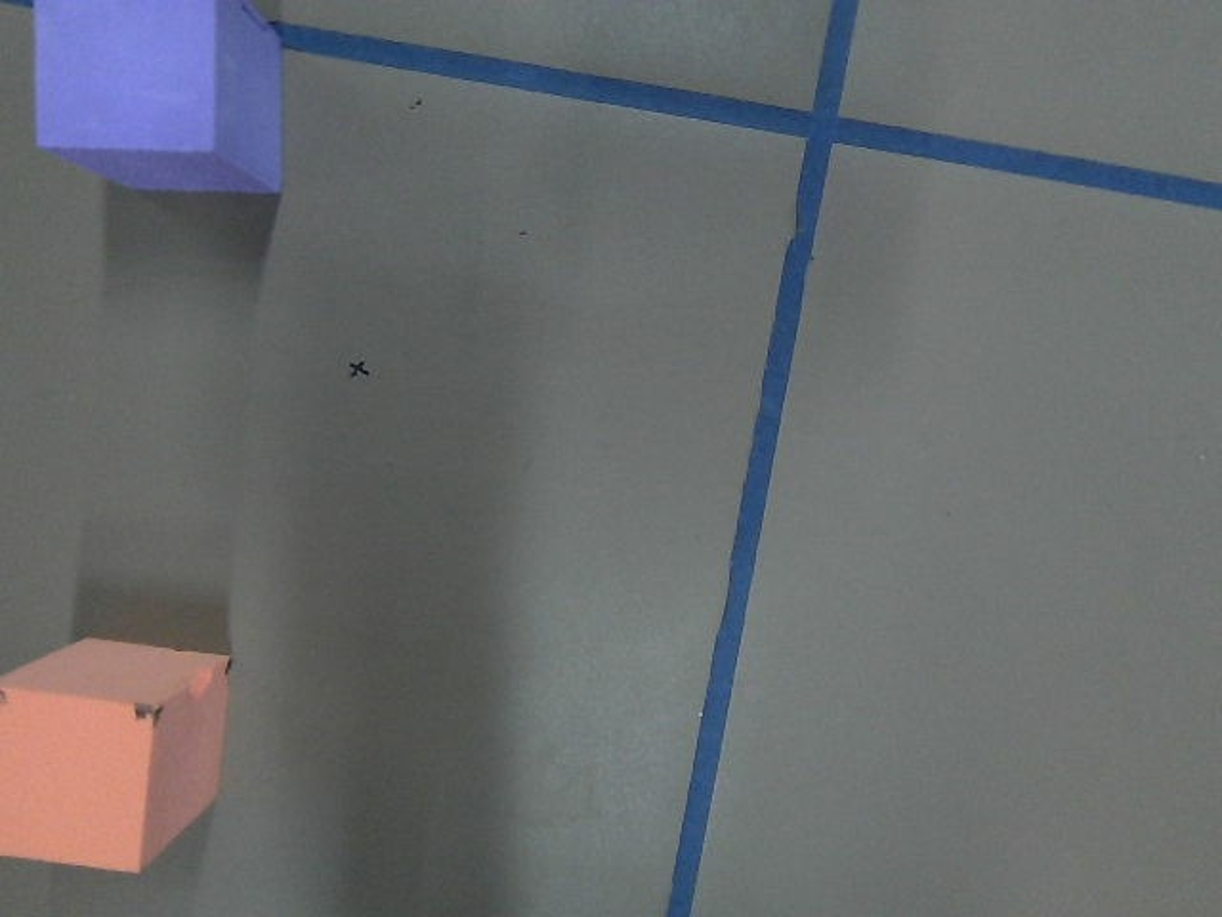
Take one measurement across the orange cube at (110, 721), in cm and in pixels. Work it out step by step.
True span ≈ 8.5 cm
Opposite edges: (95, 866), (119, 642)
Apparent span = √((119 - 95)² + (866 - 642)²) = 225 px
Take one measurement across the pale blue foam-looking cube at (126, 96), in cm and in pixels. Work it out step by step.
True span ≈ 8.1 cm
Opposite edges: (37, 96), (279, 96)
Apparent span = 279 - 37 = 242 px
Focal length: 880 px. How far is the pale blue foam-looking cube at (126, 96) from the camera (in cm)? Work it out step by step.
Distance from the camera = focal length × true span / apparent span = 880 × 8.1 / 242 = 29.5 cm
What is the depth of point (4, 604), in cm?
35.6
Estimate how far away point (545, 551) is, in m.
0.357
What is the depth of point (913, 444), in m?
0.356
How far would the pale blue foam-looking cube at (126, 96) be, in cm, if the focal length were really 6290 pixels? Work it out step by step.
Distance from the camera = focal length × true span / apparent span = 6290 × 8.1 / 242 = 210.5 cm
